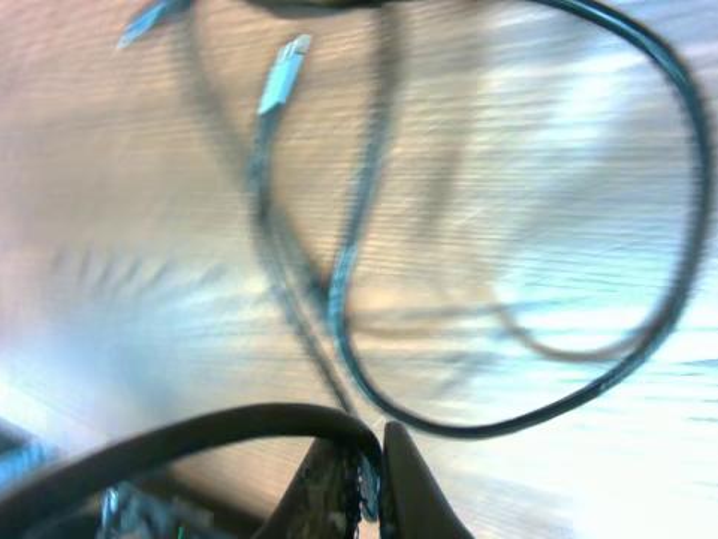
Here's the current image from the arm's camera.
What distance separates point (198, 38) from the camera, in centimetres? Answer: Roughly 21.1 centimetres.
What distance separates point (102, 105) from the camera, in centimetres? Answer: Roughly 26.5 centimetres.
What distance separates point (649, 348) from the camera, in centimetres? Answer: Roughly 16.3 centimetres.
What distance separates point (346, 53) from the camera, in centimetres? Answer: Roughly 17.8 centimetres.
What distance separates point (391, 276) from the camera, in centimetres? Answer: Roughly 21.0 centimetres.
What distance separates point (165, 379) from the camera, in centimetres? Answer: Roughly 35.8 centimetres.
